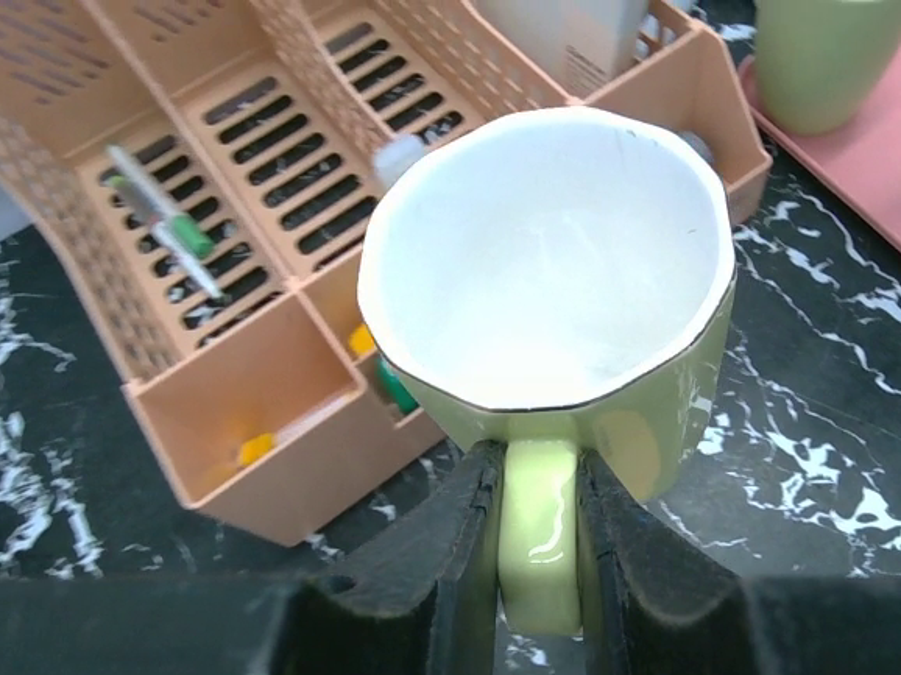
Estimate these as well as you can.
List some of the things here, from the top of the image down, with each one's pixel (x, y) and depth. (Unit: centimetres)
green and white pen: [144, 209]; 42.4 cm
green and white pen: [186, 231]; 40.7 cm
yellow plastic object: [360, 342]; 32.7 cm
yellow plastic object: [253, 449]; 34.5 cm

